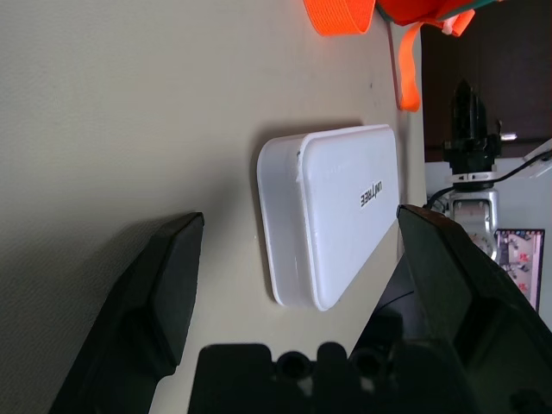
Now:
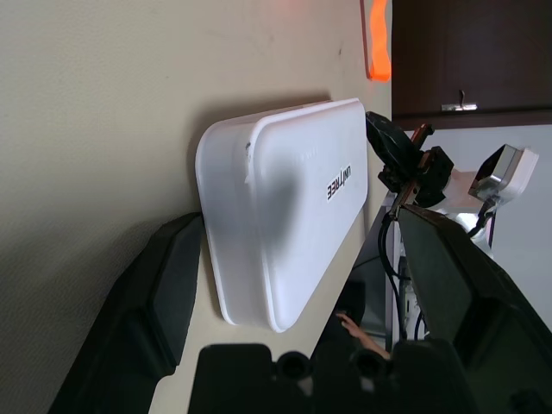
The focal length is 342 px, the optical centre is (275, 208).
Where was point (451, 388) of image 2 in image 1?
on the gripper
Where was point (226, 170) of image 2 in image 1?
[279, 181]
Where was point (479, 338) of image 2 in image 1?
on the gripper
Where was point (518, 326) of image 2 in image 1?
on the gripper
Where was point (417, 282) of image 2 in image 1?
on the gripper
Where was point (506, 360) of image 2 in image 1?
on the gripper
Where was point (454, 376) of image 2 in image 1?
on the gripper
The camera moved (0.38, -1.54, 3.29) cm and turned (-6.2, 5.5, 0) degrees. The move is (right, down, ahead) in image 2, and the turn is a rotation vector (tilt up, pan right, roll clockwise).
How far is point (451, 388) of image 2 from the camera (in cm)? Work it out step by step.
Match in image 1: it moves with the camera, so can't triangulate
Depth by eye ≈ 5.8 cm
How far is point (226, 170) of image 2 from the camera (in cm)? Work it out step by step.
Match in image 1: (279, 181)
Lens distortion: small
Without the rotation = (279, 181) rotated by (6.2, -5.5, 0) degrees = (246, 143)
Disparity in y = 143 - 170 = -27 px
Pixels from centre = 143 - 208 = -65 px
Depth = (focal length · move down - pixels from centre · move ahead) / disparity = (342 · (-1.54) - (-65) · 3.29) / (-27) = (-526.68 - (-213.85)) / (-27) = -312.83 / (-27) = 11.6 cm
